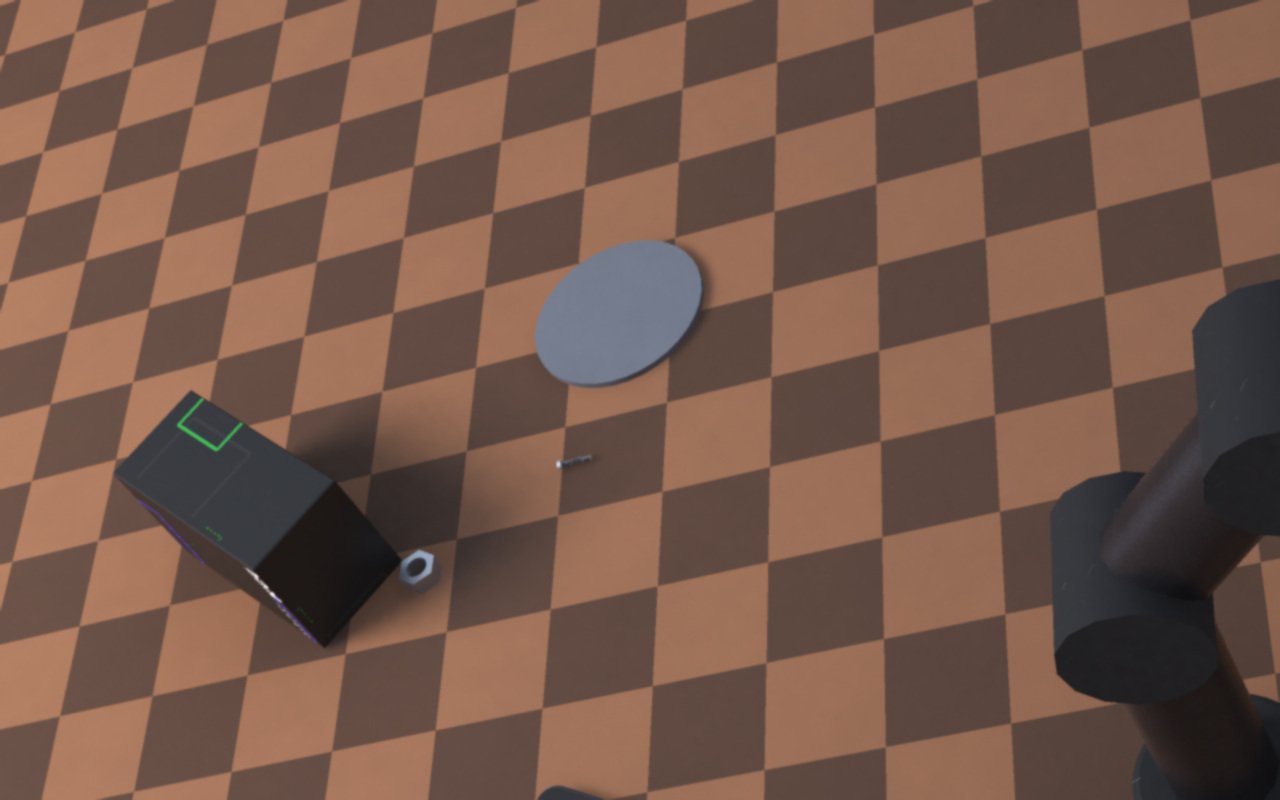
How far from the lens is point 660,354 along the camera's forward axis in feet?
4.629

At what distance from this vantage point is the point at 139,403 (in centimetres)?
157.5

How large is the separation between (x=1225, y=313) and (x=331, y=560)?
60.4cm

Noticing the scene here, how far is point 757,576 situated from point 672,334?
0.178m

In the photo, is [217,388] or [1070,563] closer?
[1070,563]

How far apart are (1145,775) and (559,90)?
659 millimetres

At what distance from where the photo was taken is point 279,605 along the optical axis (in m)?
1.372

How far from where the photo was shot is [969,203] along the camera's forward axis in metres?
1.390

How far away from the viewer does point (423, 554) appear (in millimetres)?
1384

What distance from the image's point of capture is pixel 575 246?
4.917 feet

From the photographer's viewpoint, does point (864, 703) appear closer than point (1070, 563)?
No

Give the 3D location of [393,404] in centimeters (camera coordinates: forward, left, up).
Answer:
(148.1, 14.0, -0.3)

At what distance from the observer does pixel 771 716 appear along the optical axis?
123.8cm

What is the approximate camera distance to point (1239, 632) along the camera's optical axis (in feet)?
3.805

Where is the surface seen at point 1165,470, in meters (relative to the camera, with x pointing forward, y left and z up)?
(0.924, -0.186, -0.025)

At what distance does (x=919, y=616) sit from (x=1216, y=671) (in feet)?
0.823

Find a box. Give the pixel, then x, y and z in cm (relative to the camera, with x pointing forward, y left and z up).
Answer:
(259, 517), at (135.4, 19.7, -6.1)

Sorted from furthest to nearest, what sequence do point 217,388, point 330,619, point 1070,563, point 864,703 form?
point 217,388 → point 330,619 → point 864,703 → point 1070,563
